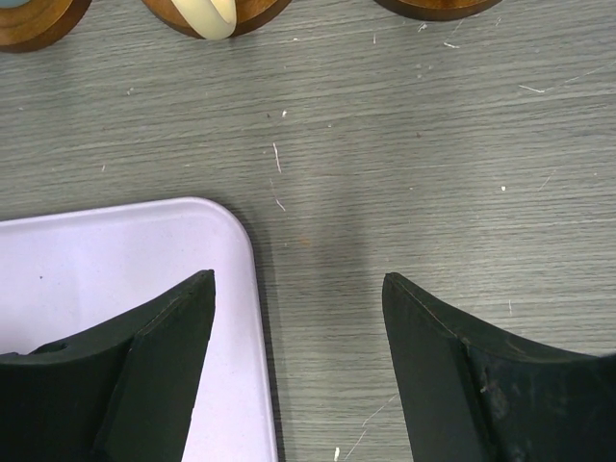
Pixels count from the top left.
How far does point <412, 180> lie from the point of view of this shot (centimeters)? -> 20 cm
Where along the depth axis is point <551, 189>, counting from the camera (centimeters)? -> 19 cm
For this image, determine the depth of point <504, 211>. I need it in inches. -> 8 in
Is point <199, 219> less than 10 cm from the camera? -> no
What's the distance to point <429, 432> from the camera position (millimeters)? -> 96 mm
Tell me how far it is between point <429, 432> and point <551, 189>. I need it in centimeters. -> 16 cm
